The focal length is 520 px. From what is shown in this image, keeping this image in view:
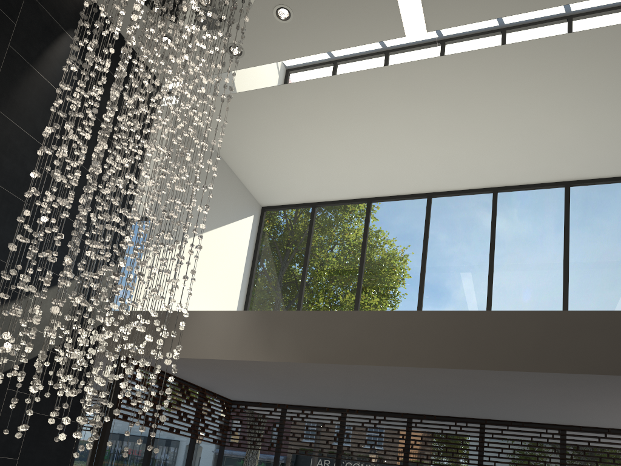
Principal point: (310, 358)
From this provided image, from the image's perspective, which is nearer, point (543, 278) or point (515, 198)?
point (543, 278)

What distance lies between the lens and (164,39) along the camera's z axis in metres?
5.40

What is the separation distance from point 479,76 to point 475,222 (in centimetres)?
205

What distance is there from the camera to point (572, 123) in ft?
18.7

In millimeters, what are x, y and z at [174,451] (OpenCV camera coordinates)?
(-1668, 1132, 6405)

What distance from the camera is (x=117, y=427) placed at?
5.49m

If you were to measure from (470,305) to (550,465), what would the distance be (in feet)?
7.04

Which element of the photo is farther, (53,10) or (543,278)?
(543,278)

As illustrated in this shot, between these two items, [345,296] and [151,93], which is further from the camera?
[345,296]

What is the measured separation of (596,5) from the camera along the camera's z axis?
4384 millimetres

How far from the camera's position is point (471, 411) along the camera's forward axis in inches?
229

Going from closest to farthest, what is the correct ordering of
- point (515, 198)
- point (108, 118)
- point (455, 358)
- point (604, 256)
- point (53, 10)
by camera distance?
point (108, 118)
point (455, 358)
point (53, 10)
point (604, 256)
point (515, 198)

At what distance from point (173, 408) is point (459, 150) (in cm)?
465

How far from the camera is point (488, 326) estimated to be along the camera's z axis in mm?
4194

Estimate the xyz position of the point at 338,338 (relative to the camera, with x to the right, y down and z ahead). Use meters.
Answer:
(0.25, -0.18, 4.63)

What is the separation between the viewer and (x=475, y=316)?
425cm

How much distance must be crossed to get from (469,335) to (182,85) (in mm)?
2880

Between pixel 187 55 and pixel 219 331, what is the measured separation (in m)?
2.46

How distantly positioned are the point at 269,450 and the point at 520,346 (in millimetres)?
3912

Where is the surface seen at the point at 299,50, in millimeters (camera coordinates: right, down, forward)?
(-107, -3093, 5254)

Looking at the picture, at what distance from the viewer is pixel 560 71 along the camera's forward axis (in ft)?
16.7

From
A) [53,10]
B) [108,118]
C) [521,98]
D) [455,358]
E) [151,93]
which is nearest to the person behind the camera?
[108,118]

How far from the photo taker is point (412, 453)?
634cm
